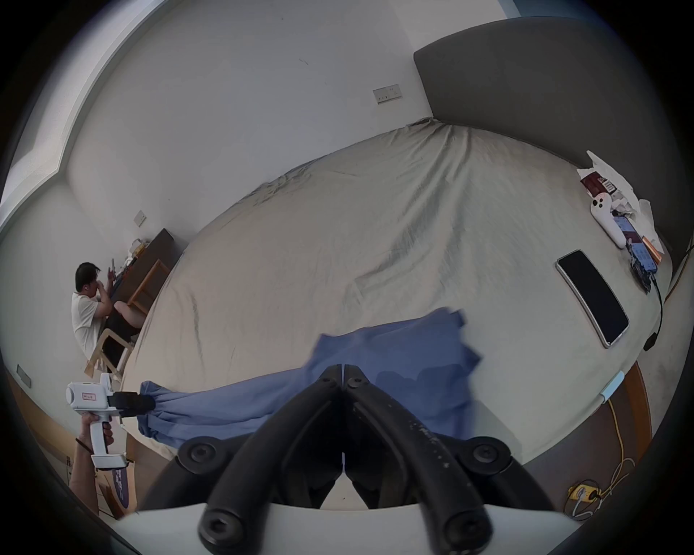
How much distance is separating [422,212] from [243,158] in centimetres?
128.4

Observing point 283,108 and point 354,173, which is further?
point 283,108

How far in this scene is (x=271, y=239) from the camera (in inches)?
23.55

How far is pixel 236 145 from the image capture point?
1.035 m

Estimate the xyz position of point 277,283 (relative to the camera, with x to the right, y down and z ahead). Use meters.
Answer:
(-0.151, 0.012, 0.429)

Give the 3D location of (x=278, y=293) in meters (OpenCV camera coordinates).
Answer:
(-0.142, 0.032, 0.406)

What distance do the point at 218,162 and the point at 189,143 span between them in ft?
0.946

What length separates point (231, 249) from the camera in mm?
702

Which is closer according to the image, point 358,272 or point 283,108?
point 358,272

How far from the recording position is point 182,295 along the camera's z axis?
65.4cm

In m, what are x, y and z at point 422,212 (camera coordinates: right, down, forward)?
(0.158, -0.137, 0.398)

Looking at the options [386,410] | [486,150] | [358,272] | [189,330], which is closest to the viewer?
[386,410]

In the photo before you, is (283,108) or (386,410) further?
(283,108)

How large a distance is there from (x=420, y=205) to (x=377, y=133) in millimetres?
1046

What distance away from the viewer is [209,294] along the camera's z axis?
1.770ft

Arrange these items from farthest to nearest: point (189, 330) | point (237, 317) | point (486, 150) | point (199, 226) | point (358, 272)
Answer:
point (199, 226) > point (486, 150) > point (189, 330) > point (237, 317) > point (358, 272)

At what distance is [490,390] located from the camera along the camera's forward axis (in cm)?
16.6

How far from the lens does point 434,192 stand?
43.6 cm

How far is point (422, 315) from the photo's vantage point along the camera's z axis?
0.260 m

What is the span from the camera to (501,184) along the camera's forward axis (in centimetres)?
36.9

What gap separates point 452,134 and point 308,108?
2.790 feet

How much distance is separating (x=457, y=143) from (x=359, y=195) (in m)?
0.477

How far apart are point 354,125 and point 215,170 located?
98.5cm
